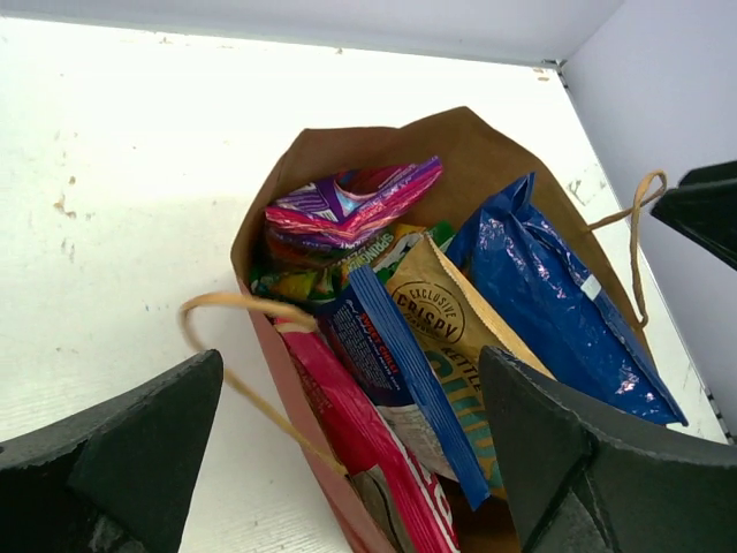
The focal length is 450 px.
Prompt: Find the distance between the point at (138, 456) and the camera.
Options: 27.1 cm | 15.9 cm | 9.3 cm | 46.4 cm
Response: 9.3 cm

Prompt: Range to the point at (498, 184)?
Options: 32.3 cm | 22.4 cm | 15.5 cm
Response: 32.3 cm

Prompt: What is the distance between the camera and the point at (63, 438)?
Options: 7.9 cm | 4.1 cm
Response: 7.9 cm

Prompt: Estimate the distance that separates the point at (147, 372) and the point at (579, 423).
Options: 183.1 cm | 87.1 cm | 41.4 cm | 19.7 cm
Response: 41.4 cm

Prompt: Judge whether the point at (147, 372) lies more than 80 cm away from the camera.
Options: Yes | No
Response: No

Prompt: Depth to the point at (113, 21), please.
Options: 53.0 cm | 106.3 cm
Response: 53.0 cm

